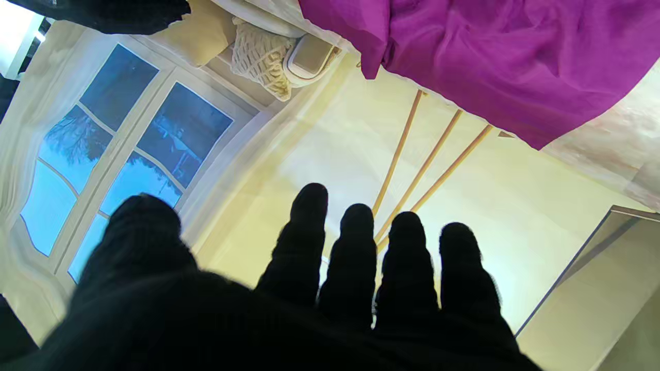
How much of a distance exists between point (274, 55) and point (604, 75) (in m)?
0.72

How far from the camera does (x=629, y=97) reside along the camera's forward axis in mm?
239

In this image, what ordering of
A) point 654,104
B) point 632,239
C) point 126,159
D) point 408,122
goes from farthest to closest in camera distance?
point 126,159 > point 408,122 > point 632,239 > point 654,104

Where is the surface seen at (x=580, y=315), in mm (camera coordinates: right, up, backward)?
(414, -224, -465)

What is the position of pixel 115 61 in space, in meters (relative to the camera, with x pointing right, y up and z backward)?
(-0.650, 0.359, -0.832)

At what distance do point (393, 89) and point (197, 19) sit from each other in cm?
63.5

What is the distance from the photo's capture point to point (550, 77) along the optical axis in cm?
24.4

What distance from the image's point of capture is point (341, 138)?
693 mm

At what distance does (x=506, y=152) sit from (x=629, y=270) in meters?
0.26

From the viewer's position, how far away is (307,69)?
0.73 metres

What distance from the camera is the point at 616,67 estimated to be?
0.20 meters

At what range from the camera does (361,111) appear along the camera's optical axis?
68.2cm

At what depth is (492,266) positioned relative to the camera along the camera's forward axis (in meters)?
0.53

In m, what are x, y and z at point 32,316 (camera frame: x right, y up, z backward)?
(-0.865, -0.387, -0.793)

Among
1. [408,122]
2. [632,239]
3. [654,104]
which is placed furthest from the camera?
[408,122]

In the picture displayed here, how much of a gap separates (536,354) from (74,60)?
139.8cm

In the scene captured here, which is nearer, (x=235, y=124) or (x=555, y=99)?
(x=555, y=99)

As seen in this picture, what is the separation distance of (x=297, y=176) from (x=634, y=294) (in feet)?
2.12

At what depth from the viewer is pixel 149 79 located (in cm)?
80.3

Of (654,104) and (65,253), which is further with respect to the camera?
(65,253)

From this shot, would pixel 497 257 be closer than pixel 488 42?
No

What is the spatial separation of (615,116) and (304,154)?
1.816 ft

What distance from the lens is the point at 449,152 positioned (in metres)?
0.59
